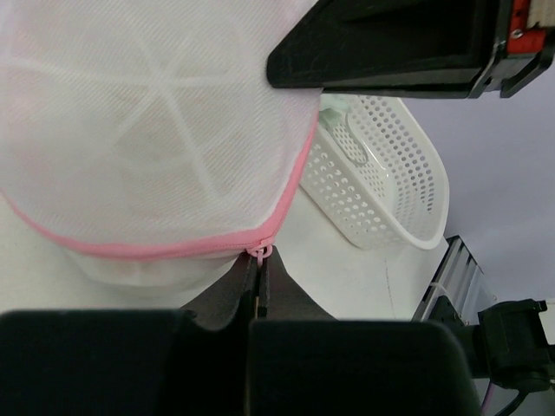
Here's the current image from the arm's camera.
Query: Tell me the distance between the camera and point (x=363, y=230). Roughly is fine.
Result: 400 mm
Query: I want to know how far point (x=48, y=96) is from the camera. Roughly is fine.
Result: 147 mm
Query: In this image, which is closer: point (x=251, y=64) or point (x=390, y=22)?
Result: point (x=390, y=22)
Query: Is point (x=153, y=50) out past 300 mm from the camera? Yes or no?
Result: no
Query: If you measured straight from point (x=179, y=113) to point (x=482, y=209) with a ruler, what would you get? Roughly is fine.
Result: 642 mm
